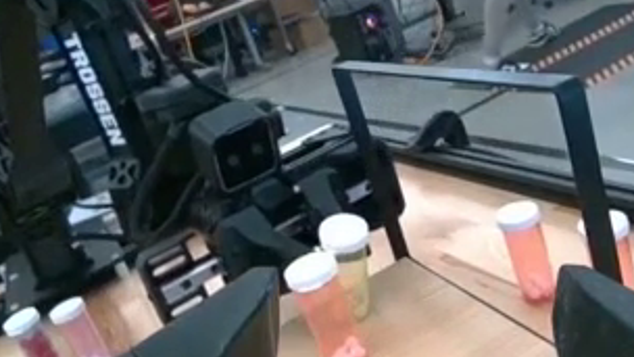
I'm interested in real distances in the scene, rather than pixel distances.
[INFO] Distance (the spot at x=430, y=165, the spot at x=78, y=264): 15.2 inches
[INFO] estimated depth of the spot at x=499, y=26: 132.9 inches
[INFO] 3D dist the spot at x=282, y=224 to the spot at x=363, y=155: 3.4 inches
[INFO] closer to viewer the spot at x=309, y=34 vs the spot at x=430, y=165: The spot at x=430, y=165
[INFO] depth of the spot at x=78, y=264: 28.2 inches
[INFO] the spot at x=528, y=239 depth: 14.8 inches
